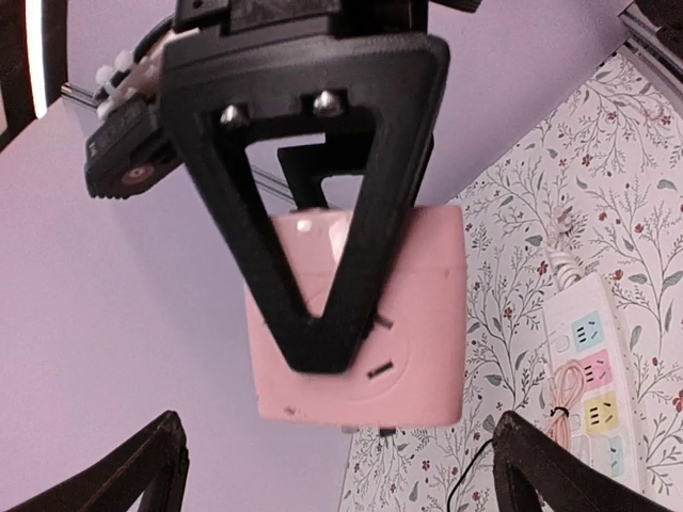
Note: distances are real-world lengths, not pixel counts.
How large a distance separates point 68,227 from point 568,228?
836mm

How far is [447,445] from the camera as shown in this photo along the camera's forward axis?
429 millimetres

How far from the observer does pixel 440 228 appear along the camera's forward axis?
0.081m

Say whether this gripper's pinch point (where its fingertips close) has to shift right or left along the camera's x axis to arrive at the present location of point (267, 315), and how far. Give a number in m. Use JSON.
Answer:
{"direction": "left", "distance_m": 0.017}

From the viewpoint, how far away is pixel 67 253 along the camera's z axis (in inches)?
21.90

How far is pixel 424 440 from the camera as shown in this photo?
0.477m

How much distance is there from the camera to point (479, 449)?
37.4 cm

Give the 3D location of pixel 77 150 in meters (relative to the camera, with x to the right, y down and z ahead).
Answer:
(-0.585, -0.224, 0.652)

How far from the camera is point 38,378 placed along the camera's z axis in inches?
17.21

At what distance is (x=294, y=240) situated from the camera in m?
0.086

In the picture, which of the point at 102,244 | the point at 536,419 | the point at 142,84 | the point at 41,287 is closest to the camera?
the point at 142,84

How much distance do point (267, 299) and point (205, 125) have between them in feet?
0.139

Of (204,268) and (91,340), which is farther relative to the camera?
(204,268)

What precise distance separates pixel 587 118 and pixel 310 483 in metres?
0.760

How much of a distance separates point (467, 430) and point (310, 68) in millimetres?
472

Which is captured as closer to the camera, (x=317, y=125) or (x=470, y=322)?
(x=317, y=125)

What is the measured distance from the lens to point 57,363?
466mm

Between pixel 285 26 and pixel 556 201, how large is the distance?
19.13 inches

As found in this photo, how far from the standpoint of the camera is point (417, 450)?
1.562ft

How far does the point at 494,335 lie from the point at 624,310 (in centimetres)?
19.1

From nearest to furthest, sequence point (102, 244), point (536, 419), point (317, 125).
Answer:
point (317, 125)
point (536, 419)
point (102, 244)

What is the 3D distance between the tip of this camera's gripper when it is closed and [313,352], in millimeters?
30

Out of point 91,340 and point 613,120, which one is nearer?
point 613,120

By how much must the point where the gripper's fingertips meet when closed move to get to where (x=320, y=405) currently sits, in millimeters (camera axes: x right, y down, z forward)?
(-5, -12, -4)

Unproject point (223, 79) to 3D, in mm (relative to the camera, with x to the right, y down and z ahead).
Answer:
(-24, -36, 69)

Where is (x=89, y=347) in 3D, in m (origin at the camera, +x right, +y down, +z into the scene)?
(-0.427, 0.166, 0.508)

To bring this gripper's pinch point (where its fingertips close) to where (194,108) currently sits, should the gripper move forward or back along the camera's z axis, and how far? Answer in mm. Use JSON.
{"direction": "back", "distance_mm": 21}
